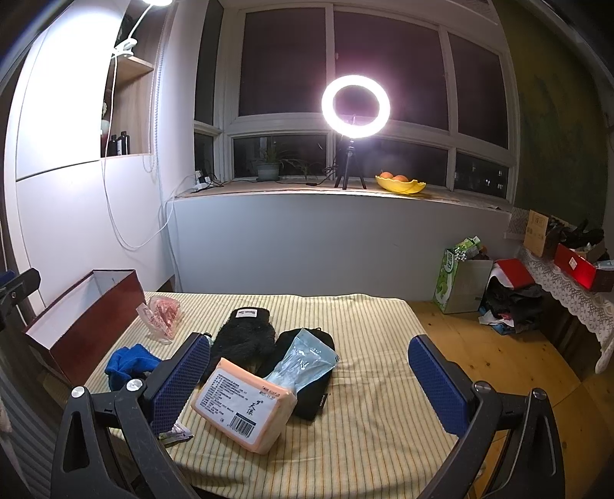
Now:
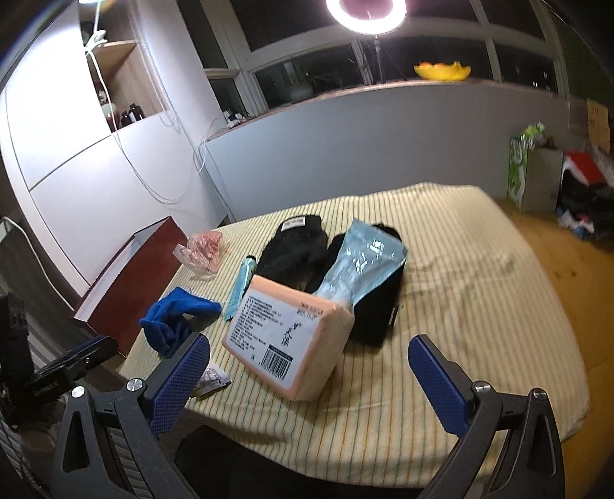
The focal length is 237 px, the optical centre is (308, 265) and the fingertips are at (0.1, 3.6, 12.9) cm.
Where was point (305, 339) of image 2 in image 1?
[265, 411]
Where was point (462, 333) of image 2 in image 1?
[374, 415]
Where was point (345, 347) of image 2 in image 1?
[288, 419]
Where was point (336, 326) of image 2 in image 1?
[286, 405]
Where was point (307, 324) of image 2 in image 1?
[267, 401]
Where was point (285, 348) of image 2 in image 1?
[250, 416]
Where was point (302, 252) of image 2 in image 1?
[255, 343]
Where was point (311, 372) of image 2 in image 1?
[268, 434]
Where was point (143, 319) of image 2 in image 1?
[111, 367]
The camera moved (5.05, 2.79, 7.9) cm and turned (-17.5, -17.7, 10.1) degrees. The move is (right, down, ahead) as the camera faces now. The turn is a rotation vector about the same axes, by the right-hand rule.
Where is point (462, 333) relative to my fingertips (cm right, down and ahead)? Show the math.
Match in image 1: (374, 415)
Lens distortion: too large to triangulate
Estimated depth ≈ 17.9 cm
Right of the camera ≈ 14.3 cm
Down from the camera ≈ 6.3 cm
From the fingertips = (right, down, depth) − fingertips = (14.3, 6.3, 17.9) − (0.1, 3.6, 12.9) = (14.2, 2.7, 5.0) cm
Between the fingers? no
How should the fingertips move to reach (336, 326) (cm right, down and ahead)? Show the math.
Match in image 1: (286, 405)
Lens distortion: large, but it has little effect on this depth
Without the rotation = (286, 405) rotated by (17.5, 17.7, -10.1) degrees = (375, 318)
Parallax in x = 375 − 336 = 39 px
Pixels from centre = 375 − 308 = 67 px
Depth = (focal length × move right − pixels from centre × move ahead) ÷ parallax = (237 × 5.05 − 67 × 7.9) ÷ 39 = (1196.85 − 529.3) ÷ 39 = 667.55 ÷ 39 = 17.1 cm
Right of the camera = (x − centre x) × depth ÷ focal length = (336 − 308) × 17.1 ÷ 237 = 2.0 cm
Down from the camera = (y − centre y) × depth ÷ focal length = (326 − 265) × 17.1 ÷ 237 = 4.4 cm
From the fingertips = (right, down, depth) − fingertips = (2.0, 4.4, 17.1) − (0.1, 3.6, 12.9) = (1.9, 0.8, 4.2) cm
Between the fingers? no
